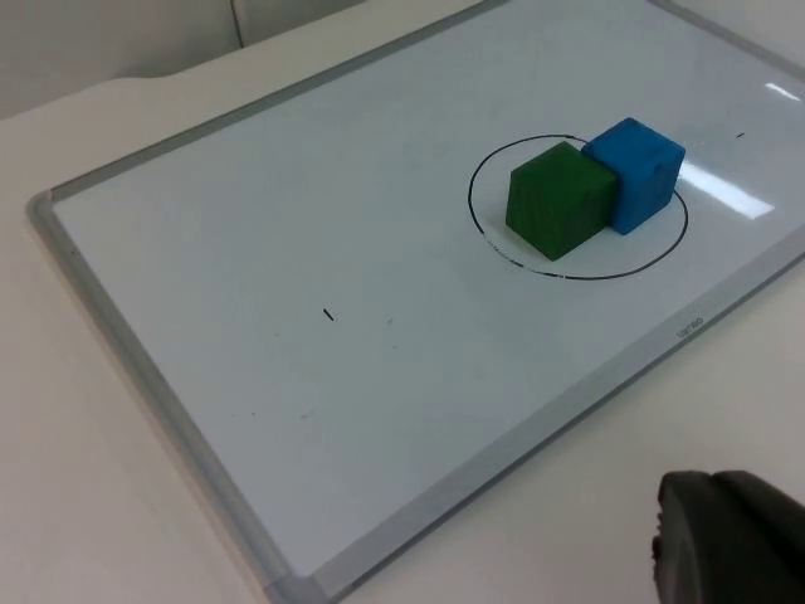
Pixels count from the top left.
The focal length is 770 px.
depth of the blue cube at (x=644, y=160) ... 20 inches.
the green cube at (x=562, y=191) breadth ... 3 inches.
true distance the black drawn circle at (x=686, y=220) to the green cube at (x=562, y=191) ... 4 inches.
